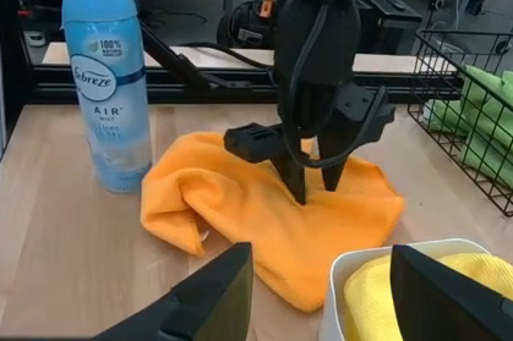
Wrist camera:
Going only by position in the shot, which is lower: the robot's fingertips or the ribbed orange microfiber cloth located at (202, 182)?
The robot's fingertips.
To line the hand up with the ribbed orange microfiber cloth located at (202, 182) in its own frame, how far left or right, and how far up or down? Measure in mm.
Left: 91 millimetres / down: 70 millimetres.
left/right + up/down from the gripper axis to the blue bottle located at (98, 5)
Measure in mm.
Left: 149 millimetres / up: 80 millimetres.
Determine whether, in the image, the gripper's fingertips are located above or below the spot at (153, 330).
Above.
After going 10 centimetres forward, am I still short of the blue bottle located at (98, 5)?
Yes.
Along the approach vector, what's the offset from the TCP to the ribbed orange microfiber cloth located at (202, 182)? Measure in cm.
25.7 centimetres.
